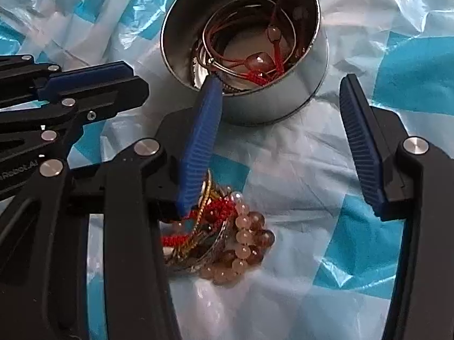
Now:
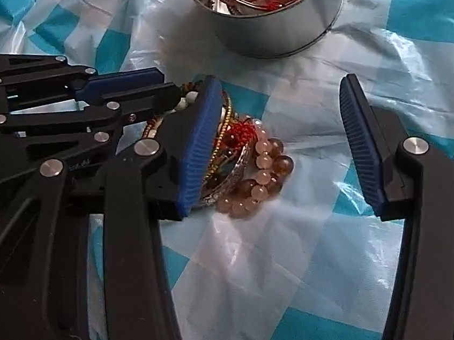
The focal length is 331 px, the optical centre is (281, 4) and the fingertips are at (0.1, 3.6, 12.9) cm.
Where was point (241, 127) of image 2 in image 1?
[221, 203]
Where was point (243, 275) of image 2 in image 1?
[226, 338]
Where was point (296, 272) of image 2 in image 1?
[275, 338]
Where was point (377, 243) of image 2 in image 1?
[355, 316]
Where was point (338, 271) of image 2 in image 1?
out of view
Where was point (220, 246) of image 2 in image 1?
[203, 310]
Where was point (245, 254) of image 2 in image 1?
[228, 319]
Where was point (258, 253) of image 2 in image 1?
[239, 320]
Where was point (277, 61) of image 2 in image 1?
[258, 130]
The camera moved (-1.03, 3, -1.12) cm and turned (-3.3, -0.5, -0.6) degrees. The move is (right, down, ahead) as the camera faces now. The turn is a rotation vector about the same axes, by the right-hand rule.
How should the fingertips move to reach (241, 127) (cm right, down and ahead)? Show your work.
Same point in image 1: (221, 203)
Lens distortion: too large to triangulate
Estimated depth ~ 16.6 cm
Right of the camera ~ -2.1 cm
Down from the camera ~ 6.5 cm
Offset = (right, down, depth) - fingertips = (-2.1, 6.5, 16.6) - (0.1, 3.6, 12.9) = (-2.2, 2.9, 3.7) cm
Would the fingertips close on that exact spot? no
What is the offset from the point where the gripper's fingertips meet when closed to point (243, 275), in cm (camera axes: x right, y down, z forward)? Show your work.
Same point in image 1: (226, 338)
Lens distortion: too large to triangulate
Estimated depth ~ 11.6 cm
Right of the camera ~ -1.8 cm
Down from the camera ~ 12.8 cm
Offset = (right, down, depth) - fingertips = (-1.8, 12.8, 11.6) - (0.1, 3.6, 12.9) = (-1.9, 9.2, -1.3) cm
Would the fingertips close on that exact spot? no
